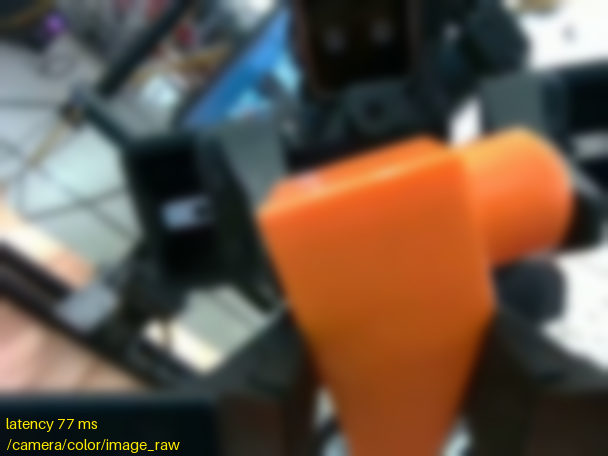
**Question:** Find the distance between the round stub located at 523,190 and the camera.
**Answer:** 8.1 centimeters

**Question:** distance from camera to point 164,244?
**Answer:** 16.2 centimeters

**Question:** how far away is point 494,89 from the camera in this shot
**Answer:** 12.7 centimeters

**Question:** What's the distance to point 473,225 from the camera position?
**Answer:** 7.2 centimeters

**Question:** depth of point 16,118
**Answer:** 287.4 centimeters

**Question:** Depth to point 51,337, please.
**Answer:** 56.7 centimeters

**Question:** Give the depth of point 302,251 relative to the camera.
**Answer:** 7.5 centimeters

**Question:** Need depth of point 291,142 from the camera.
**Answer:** 15.7 centimeters

